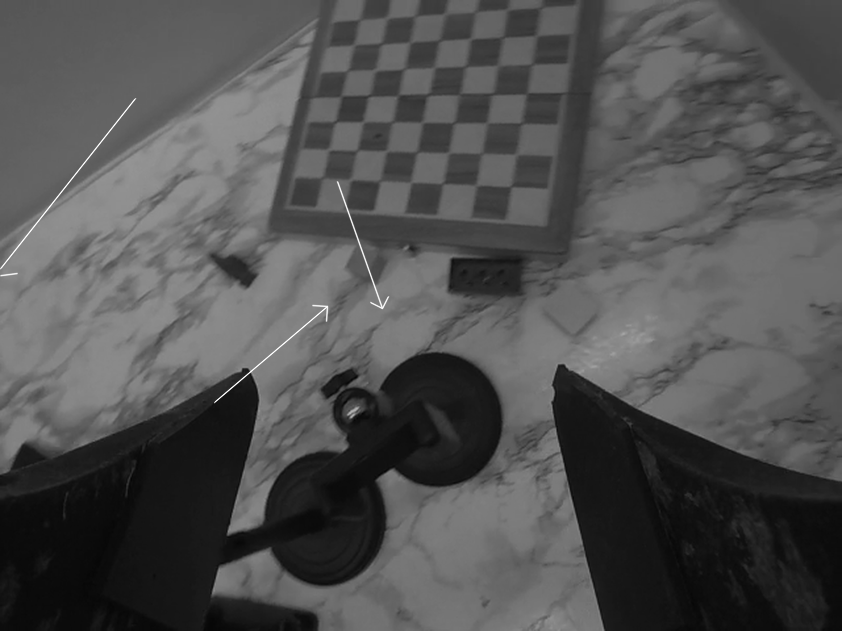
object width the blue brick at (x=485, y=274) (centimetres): 3.3
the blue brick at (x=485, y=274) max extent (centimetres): 6.3
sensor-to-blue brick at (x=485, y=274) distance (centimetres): 45.0
